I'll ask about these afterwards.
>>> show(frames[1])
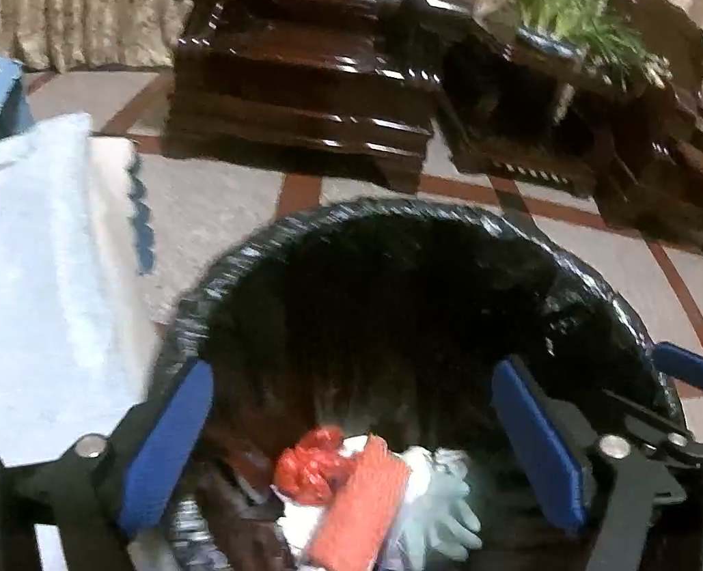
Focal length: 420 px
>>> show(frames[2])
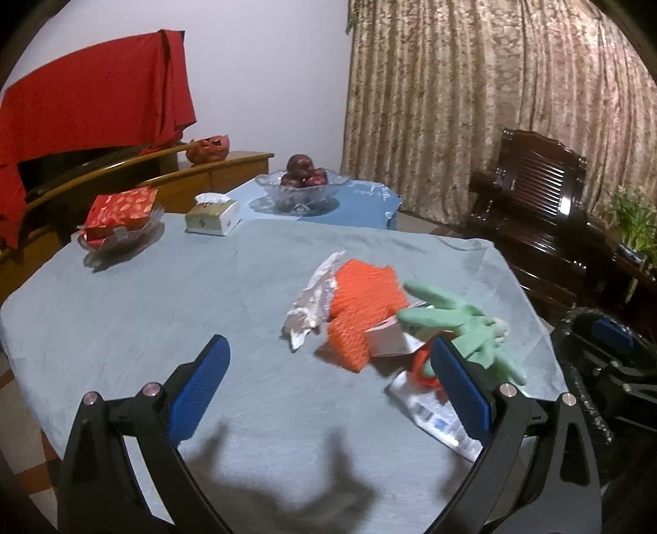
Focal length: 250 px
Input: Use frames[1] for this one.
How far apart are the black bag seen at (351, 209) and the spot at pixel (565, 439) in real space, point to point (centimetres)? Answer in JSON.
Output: {"result_cm": 22.9}
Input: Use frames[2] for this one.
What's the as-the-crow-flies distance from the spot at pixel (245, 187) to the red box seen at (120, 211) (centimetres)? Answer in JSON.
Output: {"result_cm": 55.0}
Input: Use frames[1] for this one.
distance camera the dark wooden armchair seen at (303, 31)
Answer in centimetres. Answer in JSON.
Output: {"result_cm": 124.0}
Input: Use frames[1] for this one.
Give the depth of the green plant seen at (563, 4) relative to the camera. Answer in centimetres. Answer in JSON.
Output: {"result_cm": 106.0}
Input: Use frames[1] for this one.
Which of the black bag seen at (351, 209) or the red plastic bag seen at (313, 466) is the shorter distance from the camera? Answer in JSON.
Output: {"result": "black bag"}
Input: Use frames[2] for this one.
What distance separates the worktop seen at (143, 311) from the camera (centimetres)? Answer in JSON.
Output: {"result_cm": 30.9}
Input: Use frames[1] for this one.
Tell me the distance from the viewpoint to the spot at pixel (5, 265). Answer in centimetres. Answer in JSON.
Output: {"result_cm": 21.6}
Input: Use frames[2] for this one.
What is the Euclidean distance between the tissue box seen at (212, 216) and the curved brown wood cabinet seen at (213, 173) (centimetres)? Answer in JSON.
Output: {"result_cm": 82.2}
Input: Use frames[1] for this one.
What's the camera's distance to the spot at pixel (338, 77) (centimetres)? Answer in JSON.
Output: {"result_cm": 101.7}
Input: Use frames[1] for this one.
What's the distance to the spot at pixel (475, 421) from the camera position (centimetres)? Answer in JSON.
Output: {"result_cm": 39.4}
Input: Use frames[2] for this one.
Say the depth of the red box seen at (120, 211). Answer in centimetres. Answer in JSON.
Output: {"result_cm": 43.7}
